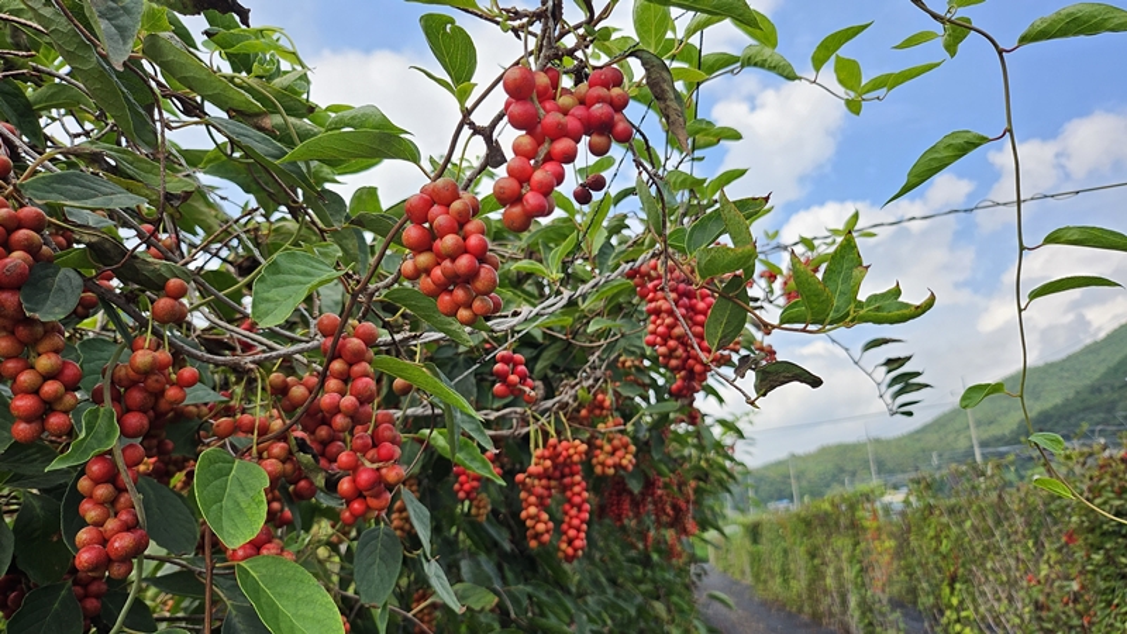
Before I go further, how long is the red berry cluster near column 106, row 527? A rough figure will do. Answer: ~10 cm.
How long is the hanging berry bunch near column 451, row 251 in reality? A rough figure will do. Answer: ~7 cm.
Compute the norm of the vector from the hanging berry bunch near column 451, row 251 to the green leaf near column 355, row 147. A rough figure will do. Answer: ~9 cm.
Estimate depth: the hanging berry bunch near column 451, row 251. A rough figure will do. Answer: ~38 cm.
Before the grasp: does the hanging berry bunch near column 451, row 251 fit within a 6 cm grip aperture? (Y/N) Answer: Y.
